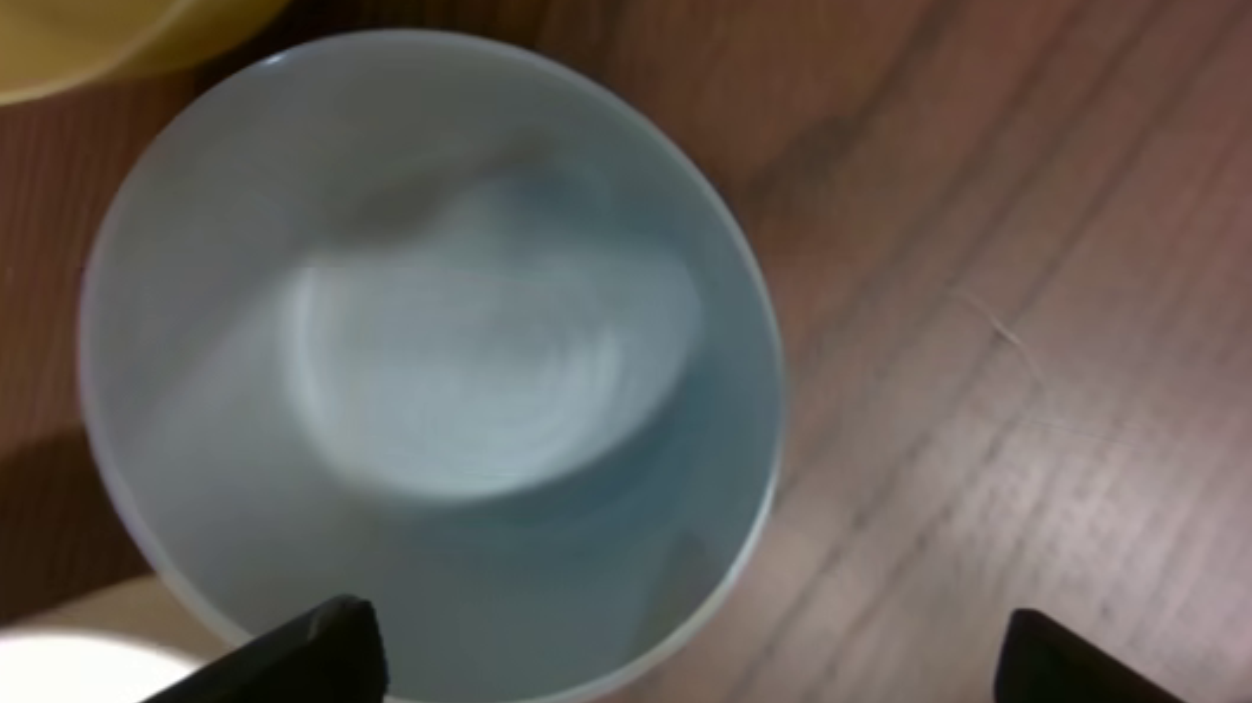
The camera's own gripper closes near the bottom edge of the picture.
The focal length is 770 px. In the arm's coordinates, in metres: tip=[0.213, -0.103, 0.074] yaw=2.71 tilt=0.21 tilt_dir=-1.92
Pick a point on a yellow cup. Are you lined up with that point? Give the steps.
Yellow cup: at (41, 27)
Spot straight below the gripper: (687, 461)
Error right in the picture: about -0.129 m
Error up in the picture: about 0.092 m
Picture right, in the arm's axes = (cos(yaw), sin(yaw)) = (cos(2.71), sin(2.71)) = (-0.908, 0.418)
Picture up, in the arm's axes = (-sin(yaw), cos(yaw)) = (-0.418, -0.908)
Move = error right * picture right + error up * picture up = -0.129 * (-0.908, 0.418) + 0.092 * (-0.418, -0.908) = (0.079, -0.137) m
New position = tip + move = (0.213, -0.103) + (0.079, -0.137) = (0.292, -0.240) m
Distance to move = sqrt(0.079^2 + (-0.137)^2) = 0.158 m
Lined up (within 0.02 m)? 0.158 >= 0.02, so no
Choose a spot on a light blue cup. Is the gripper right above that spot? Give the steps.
Light blue cup: at (431, 351)
Spot straight below the gripper: (687, 461)
Error right in the picture: about -0.058 m
Error up in the picture: about 0.025 m
Picture right, in the arm's axes = (cos(yaw), sin(yaw)) = (cos(2.71), sin(2.71)) = (-0.908, 0.418)
Picture up, in the arm's axes = (-sin(yaw), cos(yaw)) = (-0.418, -0.908)
Move = error right * picture right + error up * picture up = -0.058 * (-0.908, 0.418) + 0.025 * (-0.418, -0.908) = (0.042, -0.047) m
New position = tip + move = (0.213, -0.103) + (0.042, -0.047) = (0.255, -0.150) m
Distance to move = sqrt(0.042^2 + (-0.047)^2) = 0.063 m
Lined up (within 0.02 m)? 0.063 >= 0.02, so no
